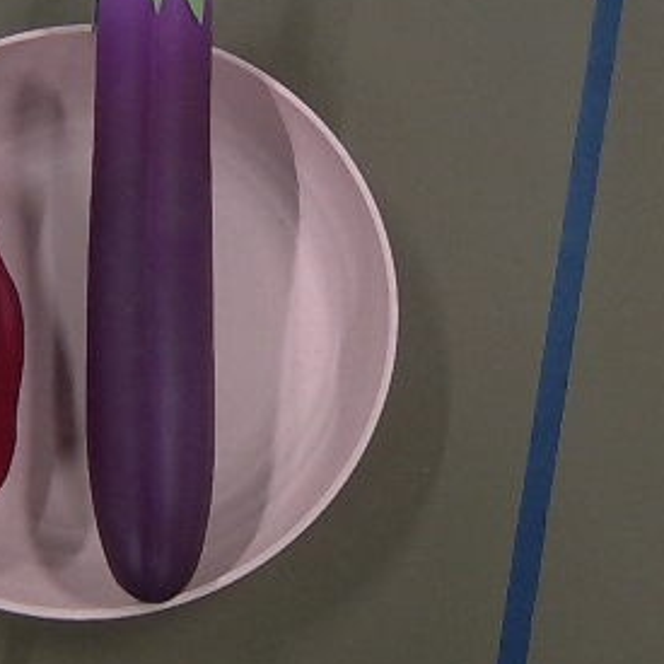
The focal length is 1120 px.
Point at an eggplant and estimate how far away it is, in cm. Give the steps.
Position in the image: (148, 249)
Opposite edges: (90, 204), (211, 204)
Size in the image = 211 − 90 = 121 px
True size ≈ 3.8 cm
Distance = focal length × true size ÷ size in the image = 1120 × 3.8 ÷ 121 = 35.2 cm
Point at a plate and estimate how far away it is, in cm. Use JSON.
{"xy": [303, 252], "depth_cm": 39.6}
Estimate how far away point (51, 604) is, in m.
0.348
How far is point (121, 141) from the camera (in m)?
0.349
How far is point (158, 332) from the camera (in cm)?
34.8
